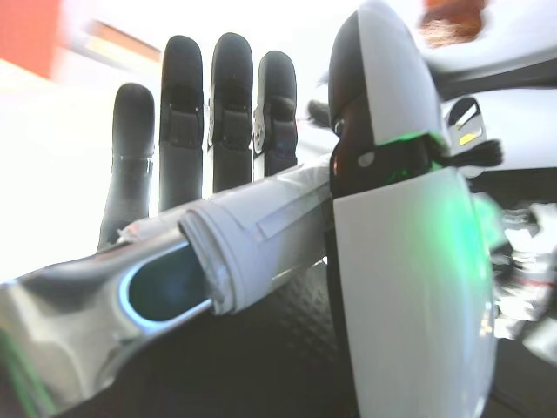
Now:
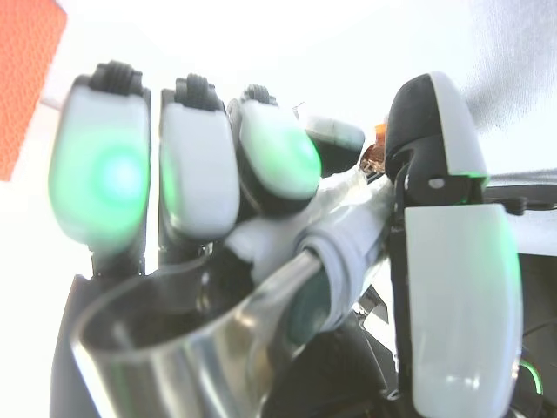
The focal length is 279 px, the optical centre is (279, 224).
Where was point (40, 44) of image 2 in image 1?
out of view
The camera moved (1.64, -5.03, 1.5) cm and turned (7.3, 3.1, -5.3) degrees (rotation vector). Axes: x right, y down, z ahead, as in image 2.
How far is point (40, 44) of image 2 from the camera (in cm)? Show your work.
In image 1: out of view, so can't triangulate
Depth by eye ≈ 15.2 cm
